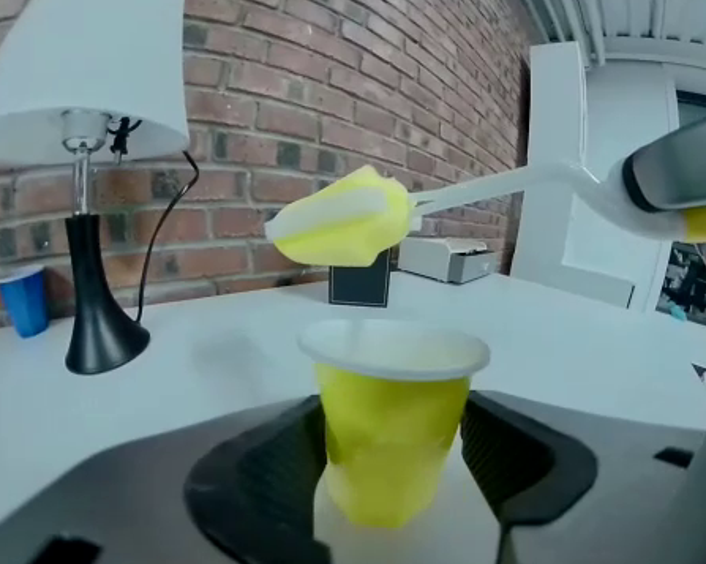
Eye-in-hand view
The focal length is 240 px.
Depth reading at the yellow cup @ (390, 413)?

Roughly 0.065 meters.

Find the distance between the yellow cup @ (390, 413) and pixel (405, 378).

Roughly 0.013 meters.

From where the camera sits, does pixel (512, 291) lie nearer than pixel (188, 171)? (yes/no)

No.

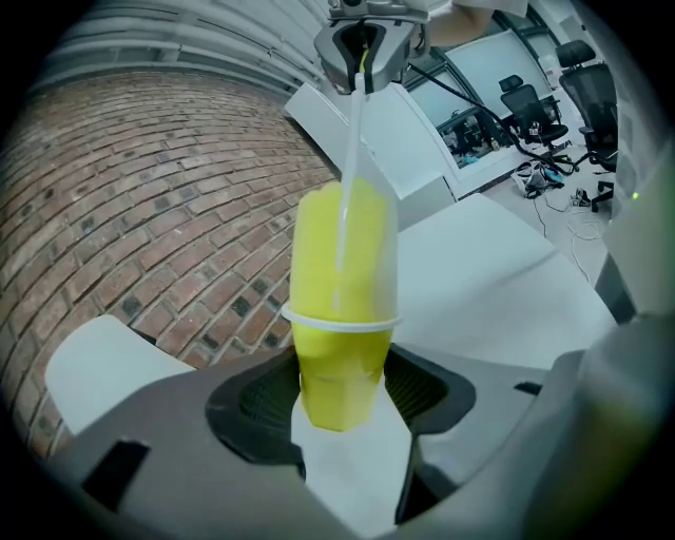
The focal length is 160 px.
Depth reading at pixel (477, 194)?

Roughly 0.455 meters.

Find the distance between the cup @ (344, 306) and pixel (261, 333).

Roughly 0.395 meters.

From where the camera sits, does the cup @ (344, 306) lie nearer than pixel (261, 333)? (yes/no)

Yes.

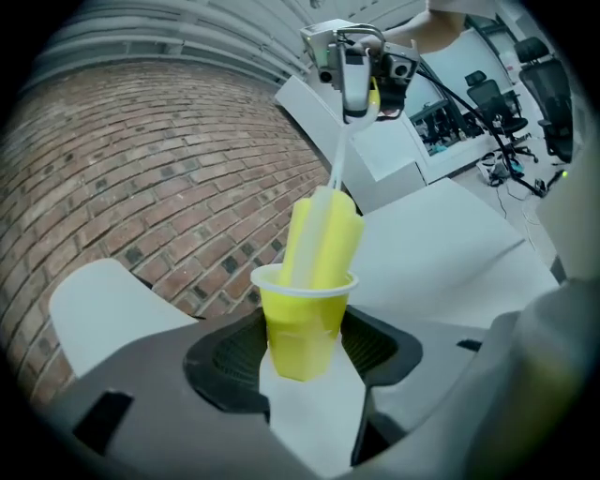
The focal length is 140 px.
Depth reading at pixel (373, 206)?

Roughly 1.150 meters.

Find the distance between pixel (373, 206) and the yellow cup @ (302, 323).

Roughly 1.295 meters.

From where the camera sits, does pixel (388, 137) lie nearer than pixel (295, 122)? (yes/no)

No.

